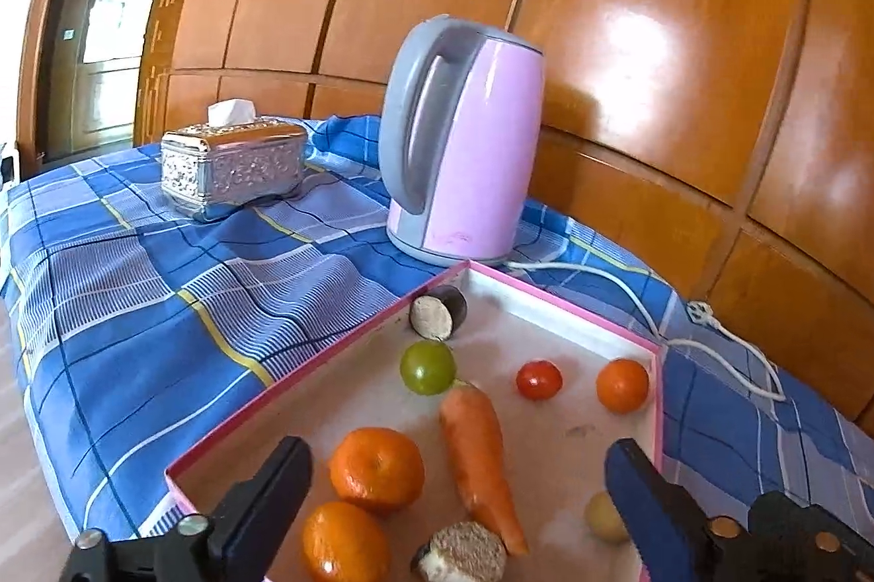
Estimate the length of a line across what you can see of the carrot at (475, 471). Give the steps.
Physical size ~ 2.5 cm
Edge pixels: (452, 477), (504, 464)
Size in pixels = sqrt((504 - 452)**2 + (477 - 464)**2) = 54 px
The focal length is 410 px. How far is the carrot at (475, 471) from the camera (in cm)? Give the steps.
Distance from the camera = focal length * physical size / size in pixels = 410 * 2.5 / 54 = 19.0 cm
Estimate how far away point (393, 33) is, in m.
0.554
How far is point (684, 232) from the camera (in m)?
0.482
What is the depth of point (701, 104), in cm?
40.2
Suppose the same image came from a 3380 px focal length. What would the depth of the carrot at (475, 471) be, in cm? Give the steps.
Distance from the camera = focal length * physical size / size in pixels = 3380 * 2.5 / 54 = 156.5 cm
